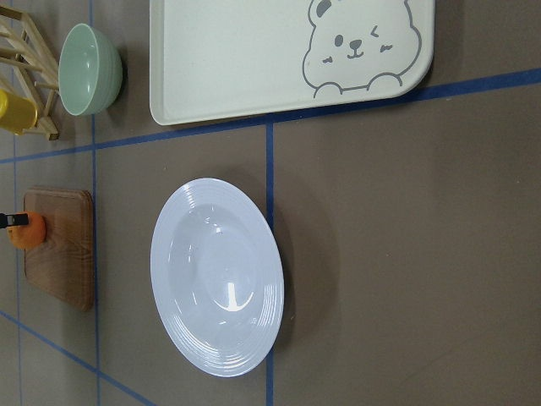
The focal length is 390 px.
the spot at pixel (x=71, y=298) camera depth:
0.72 m
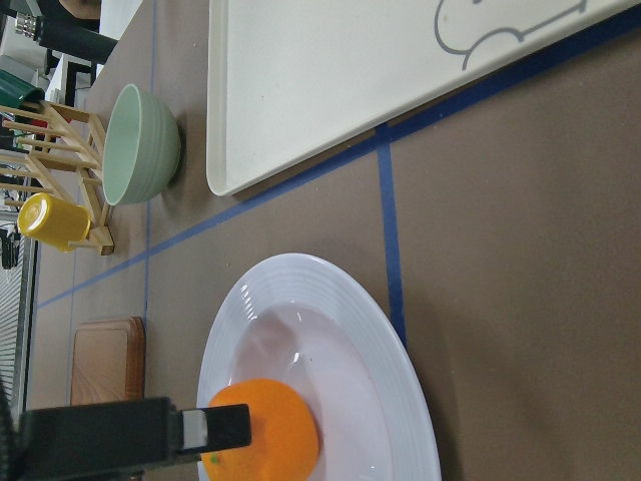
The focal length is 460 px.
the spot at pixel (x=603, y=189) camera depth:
0.18 m
